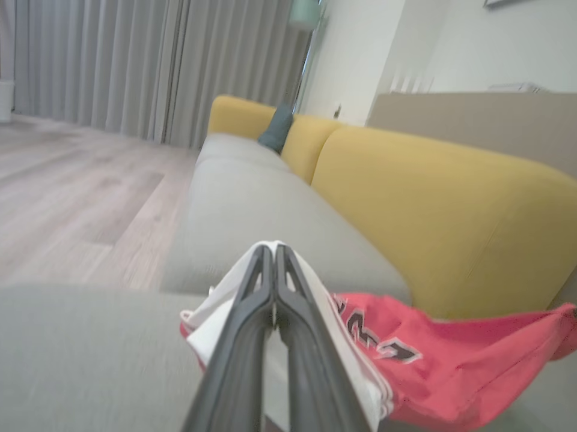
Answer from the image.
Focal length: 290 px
Question: Give me the depth of the surface at [431, 298]. Answer in cm.
Answer: Approximately 70.7 centimeters

Question: Give me the depth of the surface at [54, 112]. Answer in cm.
Answer: Approximately 308.9 centimeters

Question: Give me the depth of the surface at [47, 245]. Answer in cm.
Answer: Approximately 100.7 centimeters

Question: Give me the depth of the surface at [376, 317]. Answer in cm.
Answer: Approximately 38.2 centimeters

